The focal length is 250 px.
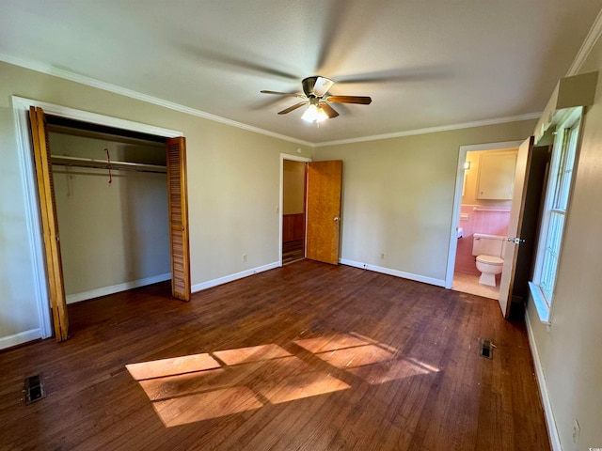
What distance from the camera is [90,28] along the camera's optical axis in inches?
64.4

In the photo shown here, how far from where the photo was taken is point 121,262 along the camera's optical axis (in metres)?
3.50

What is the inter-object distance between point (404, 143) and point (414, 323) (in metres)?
2.74

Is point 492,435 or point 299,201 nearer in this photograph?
point 492,435

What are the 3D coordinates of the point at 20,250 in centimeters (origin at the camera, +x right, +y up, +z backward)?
(-247, -22, -220)

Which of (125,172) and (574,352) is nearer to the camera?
(574,352)

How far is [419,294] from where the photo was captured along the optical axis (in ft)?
11.7

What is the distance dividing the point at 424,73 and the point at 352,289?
274 cm

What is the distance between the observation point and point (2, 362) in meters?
2.01

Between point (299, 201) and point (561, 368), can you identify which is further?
point (299, 201)

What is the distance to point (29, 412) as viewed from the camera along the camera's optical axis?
1.58 meters

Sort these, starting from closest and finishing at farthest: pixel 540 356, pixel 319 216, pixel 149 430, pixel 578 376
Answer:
pixel 578 376
pixel 149 430
pixel 540 356
pixel 319 216

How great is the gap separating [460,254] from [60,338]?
5704mm

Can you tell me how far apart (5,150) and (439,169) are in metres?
4.81

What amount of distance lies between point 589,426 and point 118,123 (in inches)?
156

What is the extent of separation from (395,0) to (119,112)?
272 cm

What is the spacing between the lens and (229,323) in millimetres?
2703

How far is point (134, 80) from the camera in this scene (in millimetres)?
2389

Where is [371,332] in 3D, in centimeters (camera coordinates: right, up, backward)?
(72, -110, -259)

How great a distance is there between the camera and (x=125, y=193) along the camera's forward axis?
3.47 metres

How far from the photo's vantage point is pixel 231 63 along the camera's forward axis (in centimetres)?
203

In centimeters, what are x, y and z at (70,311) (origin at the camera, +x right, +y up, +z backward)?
(-265, -99, -287)

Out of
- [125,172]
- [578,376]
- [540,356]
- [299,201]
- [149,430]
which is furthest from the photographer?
[299,201]
